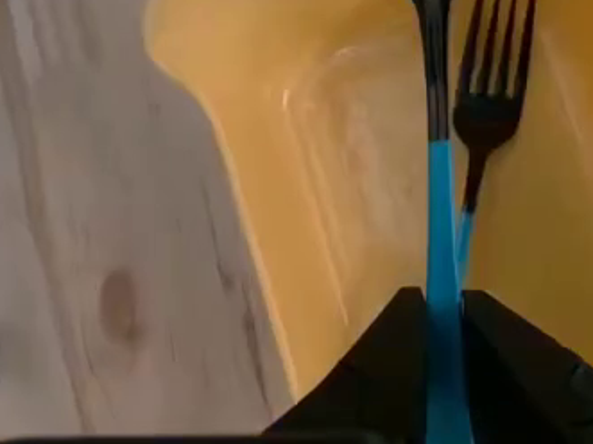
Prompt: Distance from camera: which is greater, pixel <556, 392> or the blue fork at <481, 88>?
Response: blue fork at <481, 88>

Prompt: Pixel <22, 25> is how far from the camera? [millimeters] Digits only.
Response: 281

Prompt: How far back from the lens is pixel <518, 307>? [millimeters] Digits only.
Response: 211

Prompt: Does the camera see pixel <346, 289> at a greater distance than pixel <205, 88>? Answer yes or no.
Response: yes

